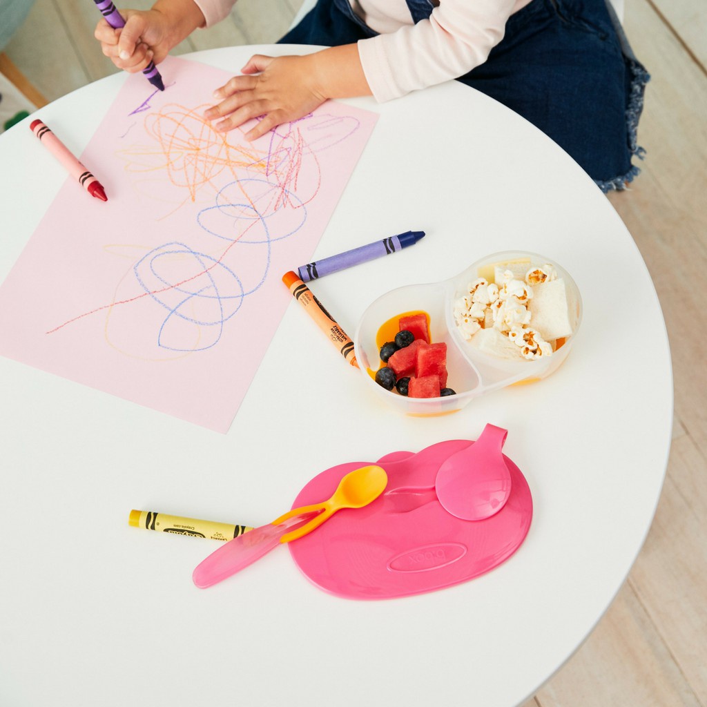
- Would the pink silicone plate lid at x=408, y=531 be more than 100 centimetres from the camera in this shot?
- No.
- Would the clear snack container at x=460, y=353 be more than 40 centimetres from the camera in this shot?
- Yes.
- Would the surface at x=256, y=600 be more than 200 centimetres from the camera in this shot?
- No.
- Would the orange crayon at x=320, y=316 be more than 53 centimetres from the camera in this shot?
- Yes.
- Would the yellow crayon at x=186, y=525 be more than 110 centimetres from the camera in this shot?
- No.
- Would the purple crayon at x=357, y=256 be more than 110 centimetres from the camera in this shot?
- No.
